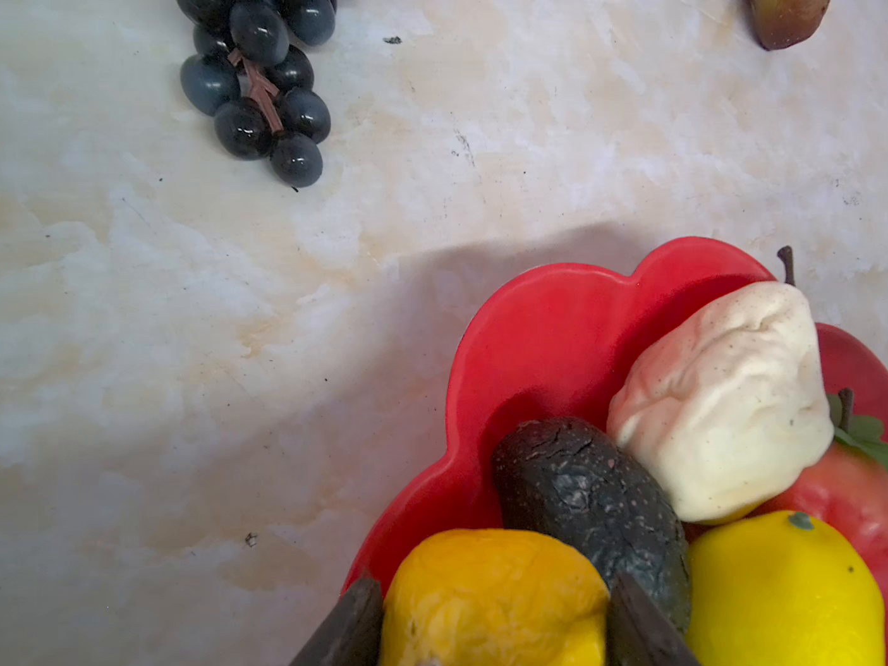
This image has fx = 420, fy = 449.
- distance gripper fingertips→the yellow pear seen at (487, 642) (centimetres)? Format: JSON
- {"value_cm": 2.1}
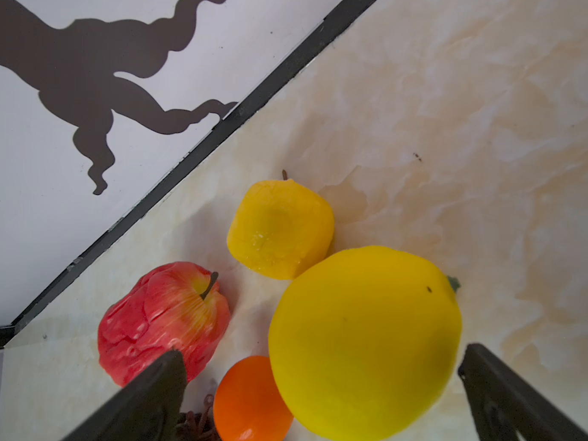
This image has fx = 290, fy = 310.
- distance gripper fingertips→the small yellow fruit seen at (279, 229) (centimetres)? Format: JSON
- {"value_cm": 6.1}
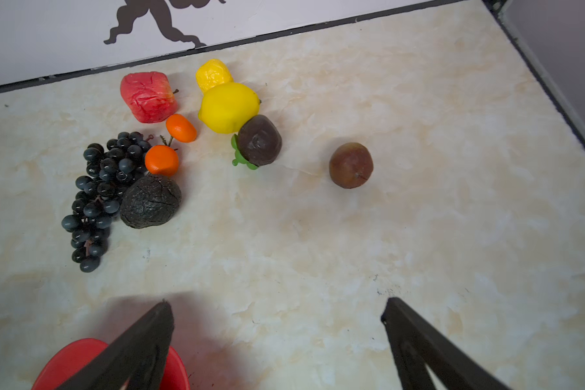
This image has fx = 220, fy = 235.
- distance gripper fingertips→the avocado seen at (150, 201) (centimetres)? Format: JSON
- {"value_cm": 22.5}
